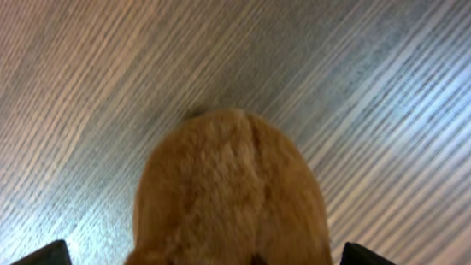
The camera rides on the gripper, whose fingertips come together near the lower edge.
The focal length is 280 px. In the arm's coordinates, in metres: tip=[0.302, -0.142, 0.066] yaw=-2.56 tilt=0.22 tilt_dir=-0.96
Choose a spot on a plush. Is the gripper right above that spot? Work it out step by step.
Plush: pixel (231, 213)
Where the gripper would land: (207, 254)
Offset right in the picture ~ 0.007 m
Offset up in the picture ~ 0.019 m
Picture right, in the arm's axes = (cos(yaw), sin(yaw)) = (cos(-2.56), sin(-2.56)) = (-0.836, -0.549)
Picture up, in the arm's axes = (-sin(yaw), cos(yaw)) = (0.549, -0.836)
Move = offset right * picture right + offset up * picture up = 0.007 * (-0.836, -0.549) + 0.019 * (0.549, -0.836) = (0.005, -0.020) m
Target = tip + move = (0.302, -0.142) + (0.005, -0.020) = (0.307, -0.162) m
Length of the move = sqrt(0.005**2 + (-0.020)**2) = 0.021 m
Lined up (within 0.02 m)? 0.021 >= 0.02, so no
